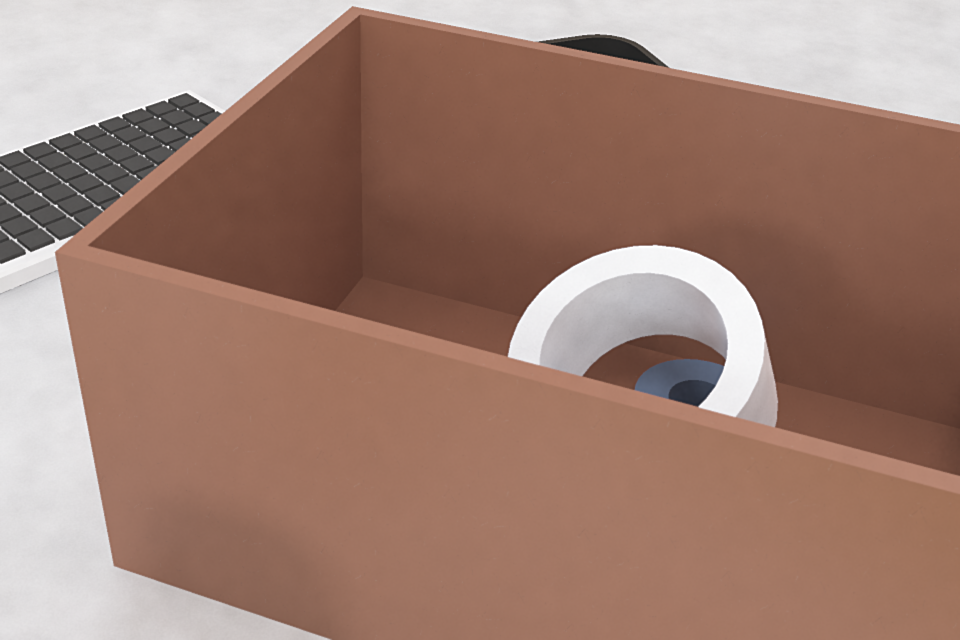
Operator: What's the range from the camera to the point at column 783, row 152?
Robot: 604 mm
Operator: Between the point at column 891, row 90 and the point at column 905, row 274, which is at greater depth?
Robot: the point at column 891, row 90
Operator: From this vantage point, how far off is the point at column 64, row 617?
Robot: 531 mm
